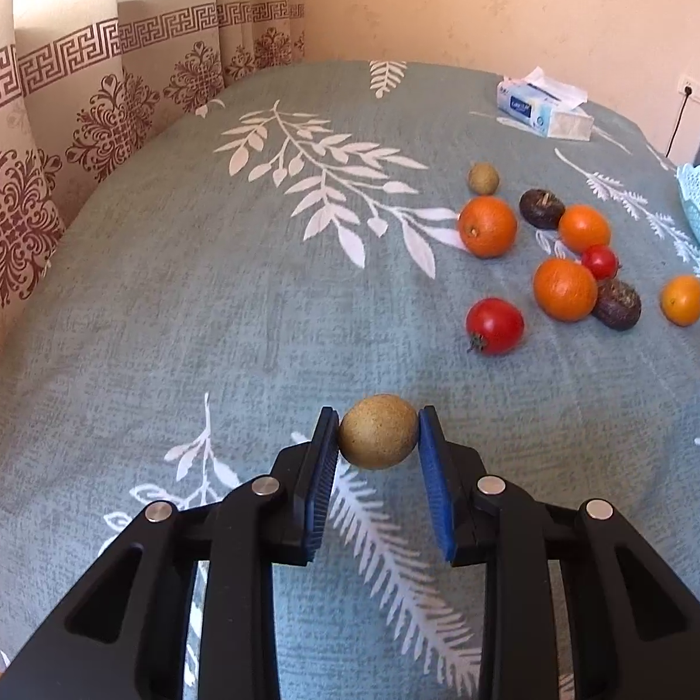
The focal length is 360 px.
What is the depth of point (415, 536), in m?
0.12
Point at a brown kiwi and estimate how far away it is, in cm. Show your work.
Pixel: (377, 431)
Opposite edges: (378, 394), (378, 470)
Size in pixels = 470 - 394 = 76 px
Physical size ~ 2.5 cm
Distance = focal length * physical size / size in pixels = 360 * 2.5 / 76 = 11.8 cm
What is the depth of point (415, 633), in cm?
9.2
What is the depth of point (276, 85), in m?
0.46
